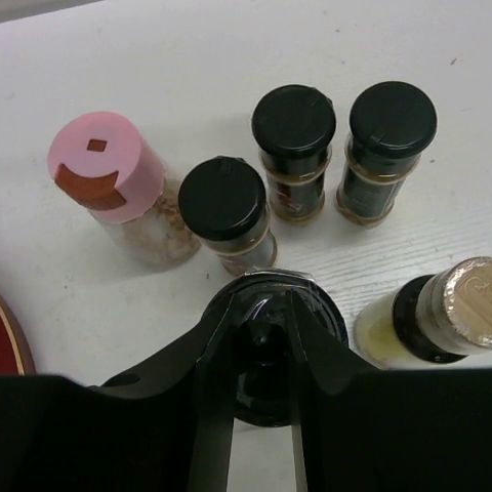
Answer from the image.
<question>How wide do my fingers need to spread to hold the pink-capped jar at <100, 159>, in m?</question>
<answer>0.045 m</answer>
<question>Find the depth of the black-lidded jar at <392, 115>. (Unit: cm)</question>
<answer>18.9 cm</answer>
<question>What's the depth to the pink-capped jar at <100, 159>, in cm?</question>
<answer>19.0 cm</answer>
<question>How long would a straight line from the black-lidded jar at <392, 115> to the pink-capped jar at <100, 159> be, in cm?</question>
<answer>13.9 cm</answer>
